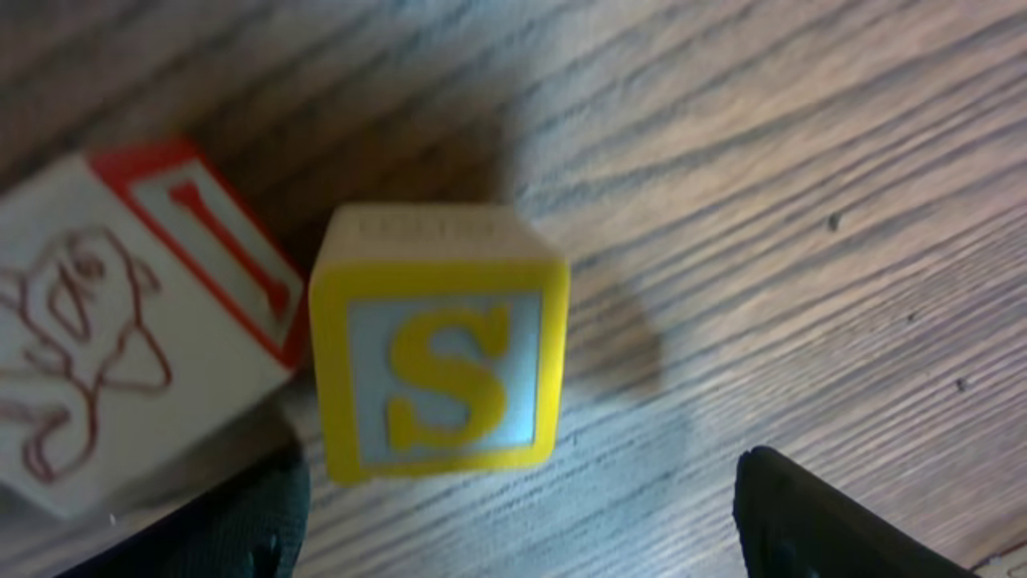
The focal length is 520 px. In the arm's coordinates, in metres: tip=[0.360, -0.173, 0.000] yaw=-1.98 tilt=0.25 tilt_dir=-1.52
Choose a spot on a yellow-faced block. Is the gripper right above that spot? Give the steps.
Yellow-faced block: pixel (440, 281)
Where the gripper would land: (498, 440)
Offset right in the image ≈ -0.012 m
Offset up in the image ≈ 0.044 m
Image right, in the arm's axes = (cos(yaw), sin(yaw)) = (cos(-1.98), sin(-1.98)) = (-0.398, -0.917)
Image up, in the arm's axes = (-sin(yaw), cos(yaw)) = (0.917, -0.398)
Move = offset right × image right + offset up × image up = -0.012 × (-0.398, -0.917) + 0.044 × (0.917, -0.398) = (0.045, -0.007) m
New position = tip + move = (0.360, -0.173) + (0.045, -0.007) = (0.405, -0.180) m
Distance to move = √(0.045² + (-0.007)²) = 0.046 m
Lined up (within 0.02 m)? 0.046 ≥ 0.02, so no
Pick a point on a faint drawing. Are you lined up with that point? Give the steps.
Faint drawing: pixel (81, 352)
Where the gripper would land: (498, 440)
Offset right in the image ≈ -0.050 m
Offset up in the image ≈ 0.039 m
Image right, in the arm's axes = (cos(yaw), sin(yaw)) = (cos(-1.98), sin(-1.98)) = (-0.398, -0.917)
Image up, in the arm's axes = (-sin(yaw), cos(yaw)) = (0.917, -0.398)
Move = offset right × image right + offset up × image up = -0.050 × (-0.398, -0.917) + 0.039 × (0.917, -0.398) = (0.056, 0.030) m
New position = tip + move = (0.360, -0.173) + (0.056, 0.030) = (0.416, -0.143) m
Distance to move = √(0.056² + 0.030²) = 0.064 m
Lined up (within 0.02 m)? 0.064 ≥ 0.02, so no
